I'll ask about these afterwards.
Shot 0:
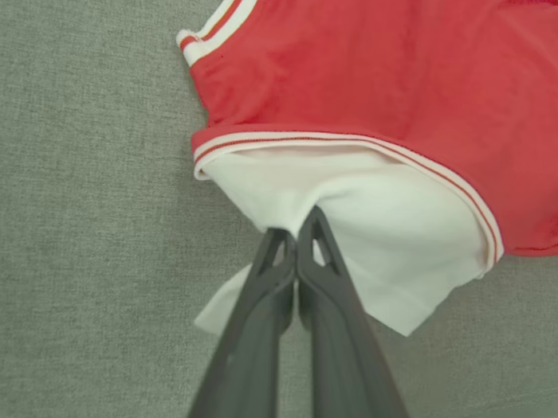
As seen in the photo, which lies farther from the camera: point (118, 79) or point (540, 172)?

Point (540, 172) is further away.

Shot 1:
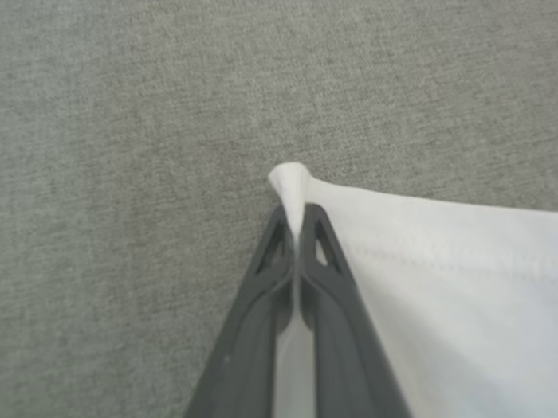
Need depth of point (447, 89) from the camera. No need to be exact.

Somewhere near 10 centimetres.

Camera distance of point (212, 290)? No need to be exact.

Point (212, 290) sits about 9 centimetres away.

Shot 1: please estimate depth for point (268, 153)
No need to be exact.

Point (268, 153) sits about 10 centimetres away.

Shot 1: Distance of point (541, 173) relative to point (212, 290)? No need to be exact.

Close to 9 centimetres.

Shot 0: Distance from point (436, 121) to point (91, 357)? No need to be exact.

Roughly 22 centimetres in a straight line.

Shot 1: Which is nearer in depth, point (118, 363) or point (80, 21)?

It's point (118, 363).

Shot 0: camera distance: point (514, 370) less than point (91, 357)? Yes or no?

no

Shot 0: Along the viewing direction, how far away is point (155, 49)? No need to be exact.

Close to 18 centimetres.

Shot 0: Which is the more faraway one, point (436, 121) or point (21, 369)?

Point (436, 121) sits farther back.

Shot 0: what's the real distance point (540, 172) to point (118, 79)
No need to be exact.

I get 26 centimetres.

